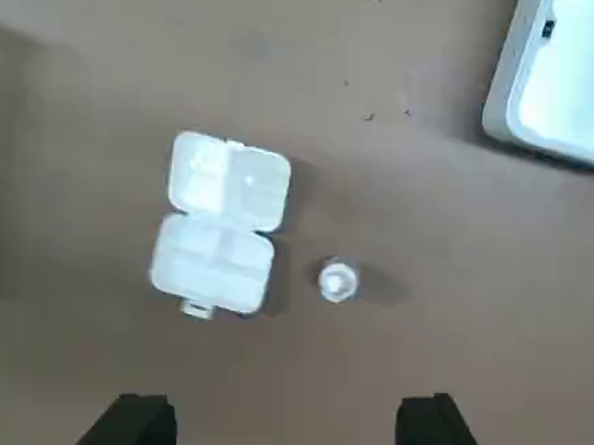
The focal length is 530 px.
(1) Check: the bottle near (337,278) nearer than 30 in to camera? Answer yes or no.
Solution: Yes
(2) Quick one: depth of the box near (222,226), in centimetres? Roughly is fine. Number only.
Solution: 50
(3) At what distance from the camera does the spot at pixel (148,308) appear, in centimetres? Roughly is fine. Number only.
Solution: 54
